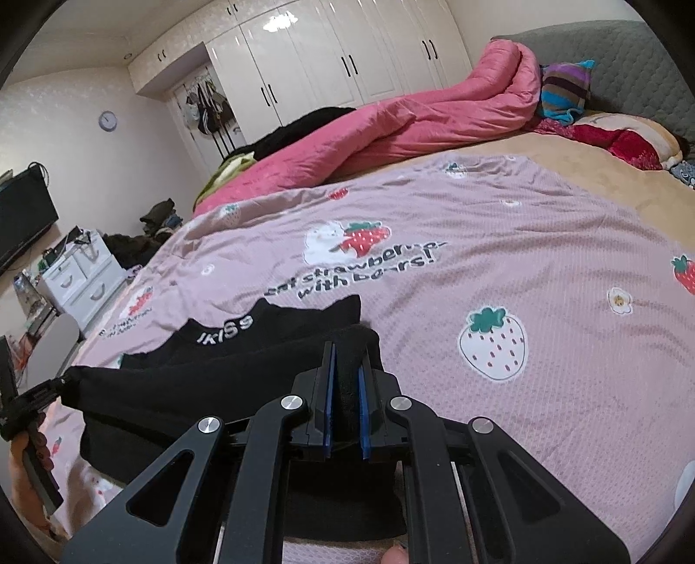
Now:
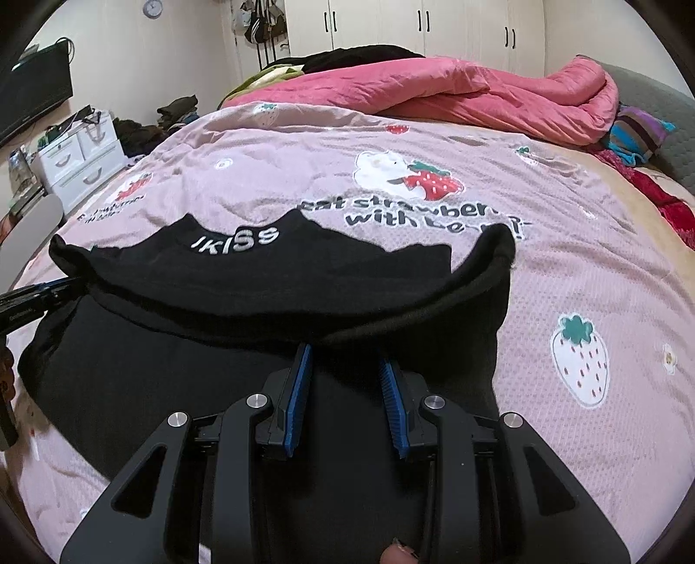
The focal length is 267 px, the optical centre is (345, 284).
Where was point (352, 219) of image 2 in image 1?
[302, 294]
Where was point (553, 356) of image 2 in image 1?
[460, 349]
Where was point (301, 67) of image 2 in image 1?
[252, 155]
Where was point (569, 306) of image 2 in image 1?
[477, 303]
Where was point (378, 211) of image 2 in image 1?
[319, 282]
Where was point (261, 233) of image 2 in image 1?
[241, 322]
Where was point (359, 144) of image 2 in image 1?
[308, 222]
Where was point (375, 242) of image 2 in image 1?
[317, 307]
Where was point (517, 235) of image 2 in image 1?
[429, 261]
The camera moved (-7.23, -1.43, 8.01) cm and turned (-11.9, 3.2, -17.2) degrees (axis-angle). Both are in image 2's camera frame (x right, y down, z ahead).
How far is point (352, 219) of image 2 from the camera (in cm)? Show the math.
Same point in image 1: (302, 294)
Lens distortion: small
Corrected for the turn = (302, 294) rotated by (11.9, -3.2, 17.2) degrees = (293, 223)
Parallax in x = 293 − 352 = -59 px
Pixels from centre = 293 − 345 = -52 px
Depth = (focal length × move right − pixels from centre × move ahead) ÷ parallax = (267 × (-7.23) − (-52) × 8.01) ÷ (-59) = (-1930.41 − (-416.52)) ÷ (-59) = -1513.89 ÷ (-59) = 25.7 cm
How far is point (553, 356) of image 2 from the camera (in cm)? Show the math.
Same point in image 1: (460, 349)
Lens distortion: too large to triangulate
Depth by eye ≈ 13.7 cm
